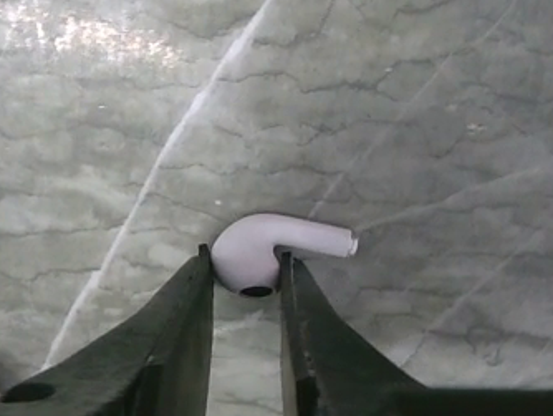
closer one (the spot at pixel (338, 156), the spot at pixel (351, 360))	spot at pixel (351, 360)
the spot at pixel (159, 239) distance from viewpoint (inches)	6.0
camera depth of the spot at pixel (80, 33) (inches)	5.1
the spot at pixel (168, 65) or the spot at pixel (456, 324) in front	spot at pixel (168, 65)
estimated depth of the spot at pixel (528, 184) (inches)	5.4
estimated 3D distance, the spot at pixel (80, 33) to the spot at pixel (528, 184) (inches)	3.8
